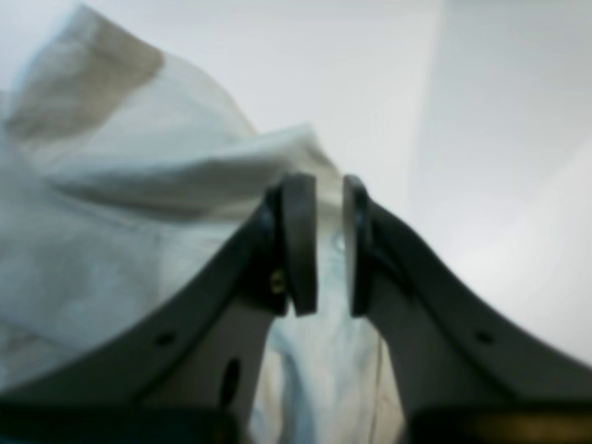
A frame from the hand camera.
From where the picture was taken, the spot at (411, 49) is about 19.7 cm away.
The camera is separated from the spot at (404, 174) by 19.9 cm.
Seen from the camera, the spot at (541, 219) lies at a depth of 20.4 cm.
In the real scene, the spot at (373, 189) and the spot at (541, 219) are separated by 11.4 cm, point to point.
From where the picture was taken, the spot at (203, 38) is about 19.1 cm away.
